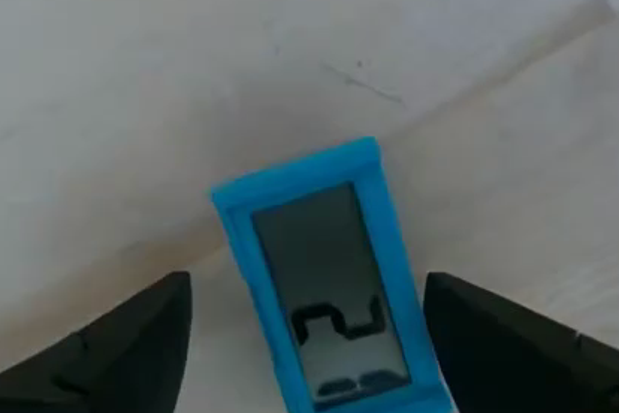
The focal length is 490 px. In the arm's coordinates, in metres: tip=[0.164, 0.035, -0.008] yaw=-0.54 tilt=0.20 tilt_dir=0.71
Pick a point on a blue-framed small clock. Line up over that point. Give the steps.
Blue-framed small clock: at (307, 211)
Going straight down, the gripper lands at: (307, 289)
Offset right in the picture ≈ -0.002 m
Offset up in the picture ≈ 0.019 m
Picture right, in the arm's axes = (cos(yaw), sin(yaw)) = (cos(-0.54), sin(-0.54)) = (0.858, -0.514)
Picture up, in the arm's axes = (-sin(yaw), cos(yaw)) = (0.514, 0.858)
Move = offset right · picture right + offset up · picture up = -0.002 · (0.858, -0.514) + 0.019 · (0.514, 0.858) = (0.008, 0.017) m
Target = tip + move = (0.164, 0.035) + (0.008, 0.017) = (0.172, 0.052) m
Distance to move = √(0.008² + 0.017²) = 0.019 m
Lined up before the move (within 0.02 m)? 0.019 < 0.02, so yes
